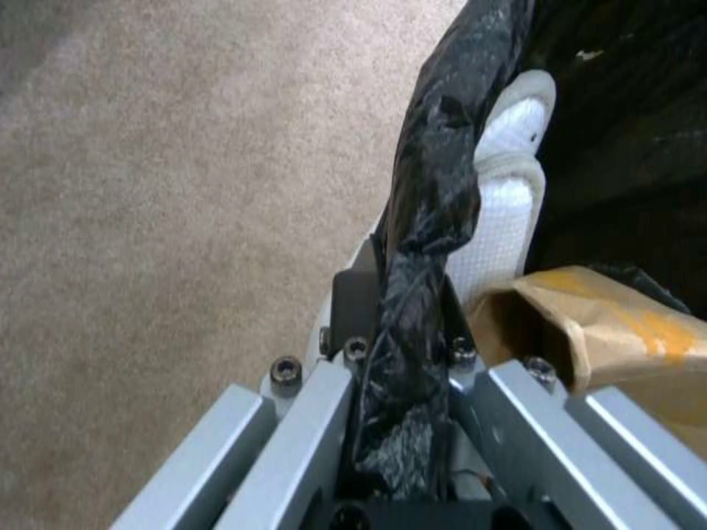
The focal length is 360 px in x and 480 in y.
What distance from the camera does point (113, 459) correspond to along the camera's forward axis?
32.3 centimetres

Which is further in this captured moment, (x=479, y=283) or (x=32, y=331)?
(x=32, y=331)

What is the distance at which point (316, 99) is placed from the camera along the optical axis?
54.7cm

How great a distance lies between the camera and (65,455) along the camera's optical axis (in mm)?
316

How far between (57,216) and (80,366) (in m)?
0.14

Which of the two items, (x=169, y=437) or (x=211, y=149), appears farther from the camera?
(x=211, y=149)

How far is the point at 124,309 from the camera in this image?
1.223 feet

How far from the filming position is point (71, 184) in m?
0.41

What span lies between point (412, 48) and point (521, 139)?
561 mm

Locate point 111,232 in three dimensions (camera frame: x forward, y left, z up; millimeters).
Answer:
(399, 267, 25)

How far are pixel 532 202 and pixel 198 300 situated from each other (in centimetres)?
34.9

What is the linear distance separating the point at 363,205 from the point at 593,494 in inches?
17.54

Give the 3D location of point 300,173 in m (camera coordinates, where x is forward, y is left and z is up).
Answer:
(0.491, 0.070, 0.092)

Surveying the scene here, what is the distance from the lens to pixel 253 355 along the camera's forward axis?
0.39 metres

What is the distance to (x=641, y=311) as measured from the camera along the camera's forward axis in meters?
0.14

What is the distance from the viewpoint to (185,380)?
36.2 cm

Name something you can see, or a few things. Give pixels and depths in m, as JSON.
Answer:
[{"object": "brown paper bag", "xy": [610, 331], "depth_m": 0.132}]

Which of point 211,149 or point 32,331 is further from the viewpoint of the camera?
point 211,149
